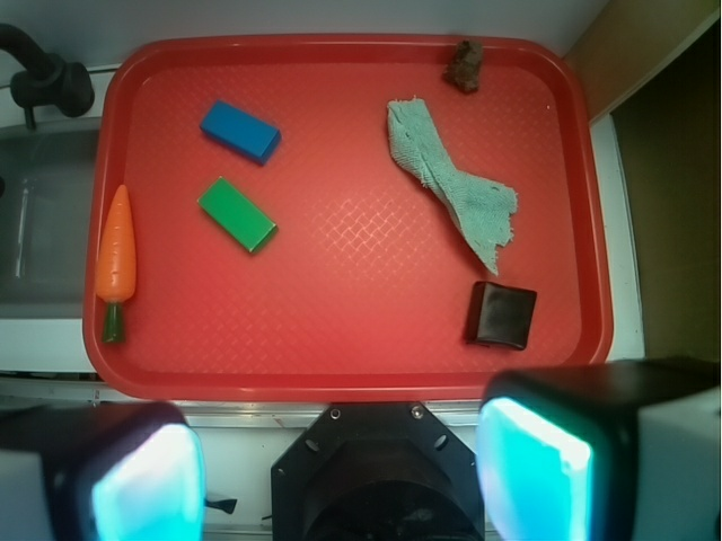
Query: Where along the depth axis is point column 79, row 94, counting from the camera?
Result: That's 0.307 m.
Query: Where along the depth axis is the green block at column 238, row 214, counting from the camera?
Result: That's 0.290 m.
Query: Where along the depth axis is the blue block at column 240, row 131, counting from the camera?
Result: That's 0.298 m.
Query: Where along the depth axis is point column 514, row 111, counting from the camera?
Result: That's 0.315 m.
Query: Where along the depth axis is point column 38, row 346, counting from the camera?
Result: That's 0.297 m.
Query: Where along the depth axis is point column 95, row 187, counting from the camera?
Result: That's 0.292 m.
